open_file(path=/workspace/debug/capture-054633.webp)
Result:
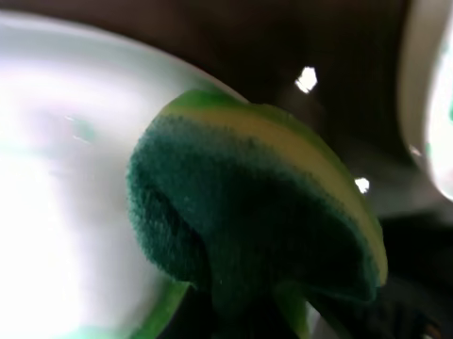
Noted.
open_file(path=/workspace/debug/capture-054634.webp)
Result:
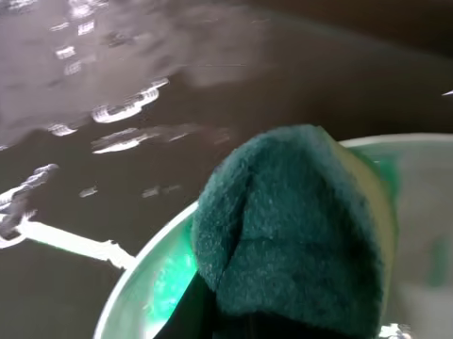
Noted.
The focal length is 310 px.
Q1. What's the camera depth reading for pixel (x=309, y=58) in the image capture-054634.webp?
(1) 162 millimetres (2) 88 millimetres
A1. (2)

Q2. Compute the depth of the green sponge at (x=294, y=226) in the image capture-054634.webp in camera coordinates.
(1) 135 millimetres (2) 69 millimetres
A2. (2)

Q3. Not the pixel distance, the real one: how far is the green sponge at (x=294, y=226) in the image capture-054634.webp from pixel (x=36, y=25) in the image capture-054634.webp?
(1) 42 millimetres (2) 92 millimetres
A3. (2)

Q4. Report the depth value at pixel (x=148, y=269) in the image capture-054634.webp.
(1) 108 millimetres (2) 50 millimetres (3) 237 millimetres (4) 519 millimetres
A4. (1)

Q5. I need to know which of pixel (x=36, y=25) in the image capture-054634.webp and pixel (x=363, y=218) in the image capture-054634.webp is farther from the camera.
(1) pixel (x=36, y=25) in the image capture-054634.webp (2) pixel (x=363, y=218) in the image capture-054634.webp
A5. (1)

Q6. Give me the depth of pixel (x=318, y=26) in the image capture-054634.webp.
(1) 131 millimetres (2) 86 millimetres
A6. (2)

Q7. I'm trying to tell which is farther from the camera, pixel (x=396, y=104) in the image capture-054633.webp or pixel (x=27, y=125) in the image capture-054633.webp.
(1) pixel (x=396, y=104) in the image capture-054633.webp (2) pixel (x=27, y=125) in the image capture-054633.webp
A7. (1)

